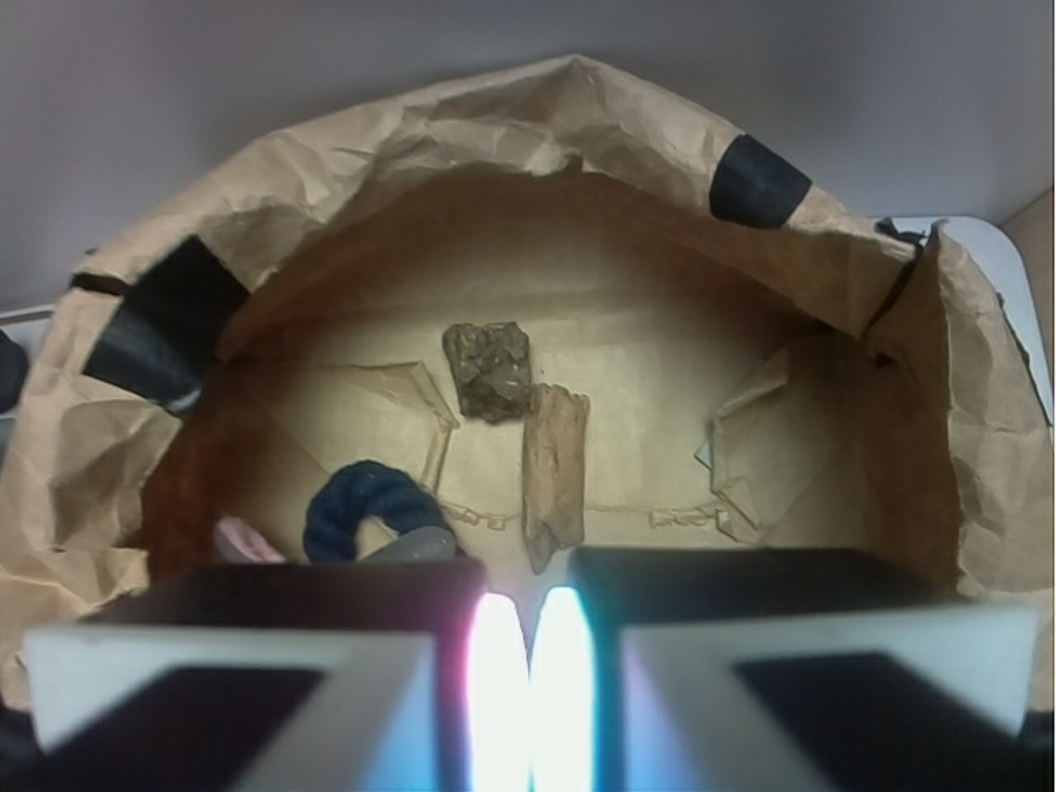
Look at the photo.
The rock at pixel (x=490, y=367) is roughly 3.0 cm across.
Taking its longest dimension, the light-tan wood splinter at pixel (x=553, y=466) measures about 6.4 cm.
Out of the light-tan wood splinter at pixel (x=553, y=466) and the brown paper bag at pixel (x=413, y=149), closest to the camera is the brown paper bag.
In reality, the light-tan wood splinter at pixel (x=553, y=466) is 2.3 cm wide.
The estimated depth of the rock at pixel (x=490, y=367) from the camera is 20.7 cm.
